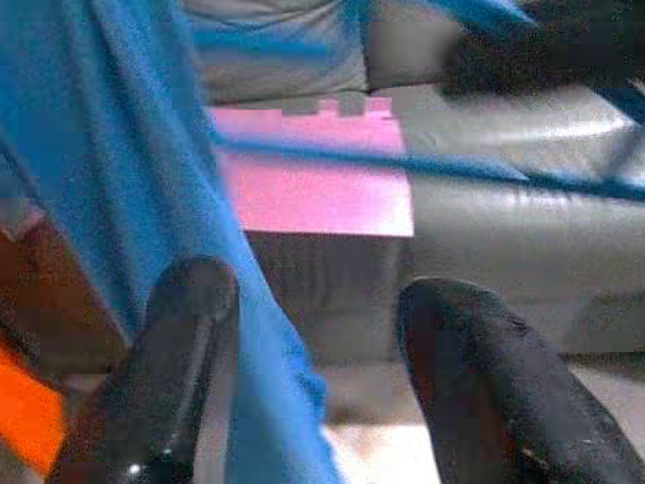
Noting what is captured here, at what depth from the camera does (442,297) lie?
0.286ft

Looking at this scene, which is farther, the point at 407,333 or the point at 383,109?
the point at 383,109

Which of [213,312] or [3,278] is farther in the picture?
[3,278]

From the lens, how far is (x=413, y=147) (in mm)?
901

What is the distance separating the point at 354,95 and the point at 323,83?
0.080m

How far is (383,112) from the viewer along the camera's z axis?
3.258 ft

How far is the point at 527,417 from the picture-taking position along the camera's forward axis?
0.062 metres

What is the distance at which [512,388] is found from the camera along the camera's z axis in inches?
2.58

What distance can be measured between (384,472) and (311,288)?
1.059 ft

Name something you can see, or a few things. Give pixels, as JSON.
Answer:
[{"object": "blue hanger", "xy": [461, 167]}]

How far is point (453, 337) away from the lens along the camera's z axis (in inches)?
3.12

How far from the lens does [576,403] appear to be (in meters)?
0.064

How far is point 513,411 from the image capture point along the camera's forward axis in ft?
0.207

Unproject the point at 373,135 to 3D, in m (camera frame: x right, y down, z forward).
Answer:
(0.081, -0.173, 0.929)

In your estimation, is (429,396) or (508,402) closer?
(508,402)

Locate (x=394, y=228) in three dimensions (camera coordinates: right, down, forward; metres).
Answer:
(0.093, -0.016, 0.747)
